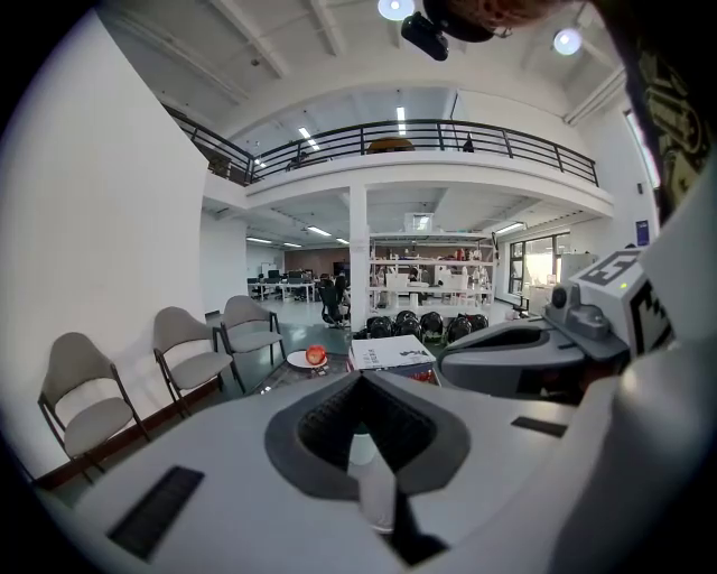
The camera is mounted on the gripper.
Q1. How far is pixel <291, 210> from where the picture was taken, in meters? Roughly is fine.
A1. 3.96

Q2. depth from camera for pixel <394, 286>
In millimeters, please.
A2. 2544

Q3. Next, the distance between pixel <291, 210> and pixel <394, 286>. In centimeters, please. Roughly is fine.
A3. 332

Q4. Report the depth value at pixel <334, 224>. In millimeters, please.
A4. 5261

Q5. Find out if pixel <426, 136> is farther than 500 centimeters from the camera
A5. Nope.

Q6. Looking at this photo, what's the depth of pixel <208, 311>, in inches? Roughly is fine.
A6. 132

